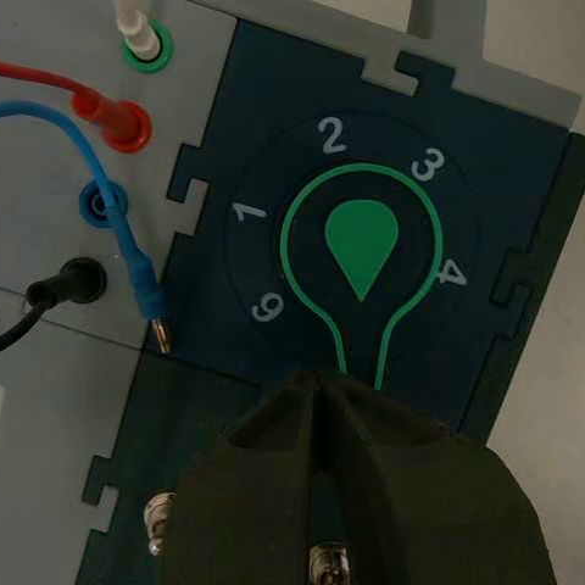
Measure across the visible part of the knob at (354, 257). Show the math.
Actual size ≈ 4.4 cm
Endpoints: (322, 319), (400, 173)
Size in pixels = √((400 - 322)² + (319 - 173)²) = 166 px
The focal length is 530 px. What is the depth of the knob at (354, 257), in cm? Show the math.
Distance = focal length · actual size / size in pixels = 530 · 4.4 / 166 = 14.0 cm
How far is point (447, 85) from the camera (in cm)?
14.7
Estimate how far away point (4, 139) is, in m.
0.149
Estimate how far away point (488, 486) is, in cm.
7.4
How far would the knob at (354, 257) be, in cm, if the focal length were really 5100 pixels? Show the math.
Distance = focal length · actual size / size in pixels = 5100 · 4.4 / 166 = 135.2 cm
